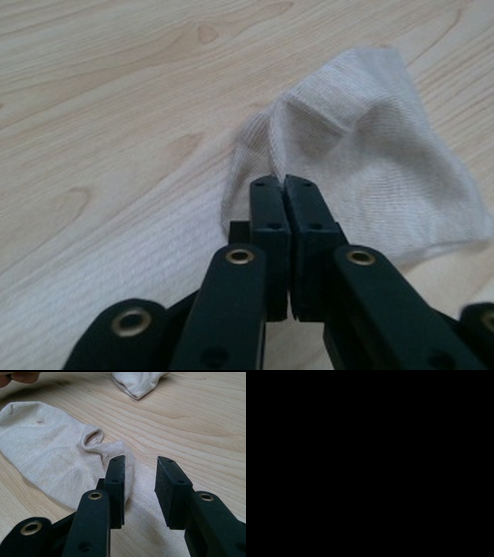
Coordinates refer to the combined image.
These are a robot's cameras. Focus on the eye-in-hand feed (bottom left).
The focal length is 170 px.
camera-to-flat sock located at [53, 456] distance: 16.3 cm
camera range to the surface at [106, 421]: 19.2 cm
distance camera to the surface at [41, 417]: 20.5 cm
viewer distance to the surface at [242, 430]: 16.6 cm
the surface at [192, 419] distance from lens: 18.2 cm
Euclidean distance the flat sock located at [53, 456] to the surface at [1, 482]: 4.9 cm
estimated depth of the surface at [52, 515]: 12.5 cm
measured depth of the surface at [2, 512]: 13.2 cm
